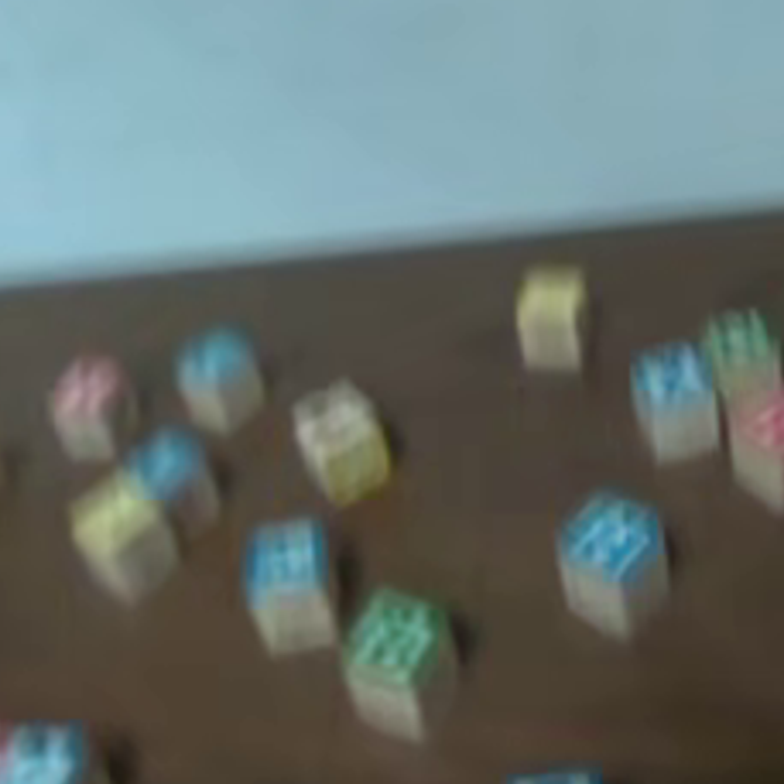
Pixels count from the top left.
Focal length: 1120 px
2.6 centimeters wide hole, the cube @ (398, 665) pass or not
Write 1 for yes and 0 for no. 0
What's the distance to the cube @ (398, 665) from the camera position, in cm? It's about 38.6 centimeters away.
